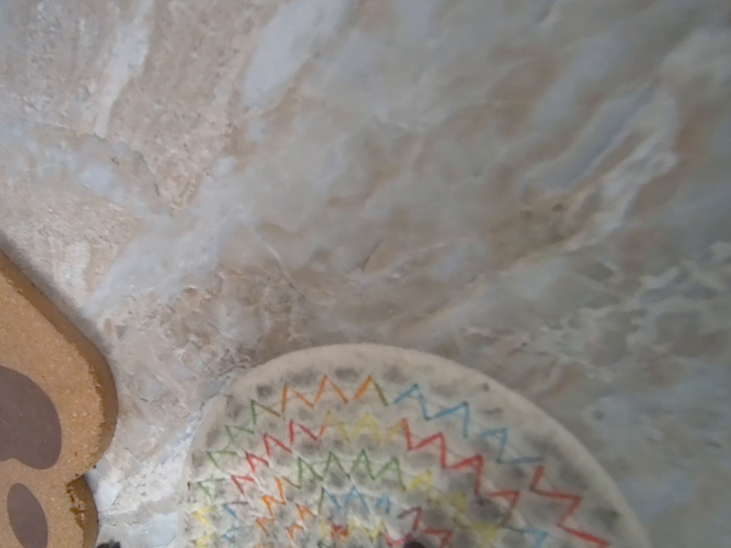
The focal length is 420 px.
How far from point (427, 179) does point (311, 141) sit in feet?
0.086

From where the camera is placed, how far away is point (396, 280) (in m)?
0.098

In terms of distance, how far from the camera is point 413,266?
9.7cm

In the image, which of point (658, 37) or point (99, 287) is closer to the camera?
point (658, 37)

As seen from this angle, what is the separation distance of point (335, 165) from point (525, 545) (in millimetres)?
85

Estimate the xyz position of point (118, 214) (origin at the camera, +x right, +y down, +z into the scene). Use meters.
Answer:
(-0.069, -0.016, 0.108)

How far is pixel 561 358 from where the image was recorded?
94 millimetres

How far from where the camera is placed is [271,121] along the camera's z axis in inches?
3.93

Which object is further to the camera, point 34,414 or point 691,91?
point 34,414

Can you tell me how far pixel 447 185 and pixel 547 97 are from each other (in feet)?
0.068

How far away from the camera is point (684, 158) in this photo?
90 millimetres

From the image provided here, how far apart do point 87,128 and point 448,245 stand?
9.9cm

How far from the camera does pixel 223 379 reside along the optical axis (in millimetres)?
105

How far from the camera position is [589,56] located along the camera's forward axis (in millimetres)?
91

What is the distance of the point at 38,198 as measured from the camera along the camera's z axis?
4.40 inches

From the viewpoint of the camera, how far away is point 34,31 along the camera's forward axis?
0.108 meters

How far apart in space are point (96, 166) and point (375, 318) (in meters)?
0.086

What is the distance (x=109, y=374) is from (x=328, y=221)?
0.078 m

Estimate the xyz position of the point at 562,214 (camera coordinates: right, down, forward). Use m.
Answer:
(0.034, -0.009, 0.093)

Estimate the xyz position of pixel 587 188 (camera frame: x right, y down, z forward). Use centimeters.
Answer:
(3.8, -1.3, 9.2)
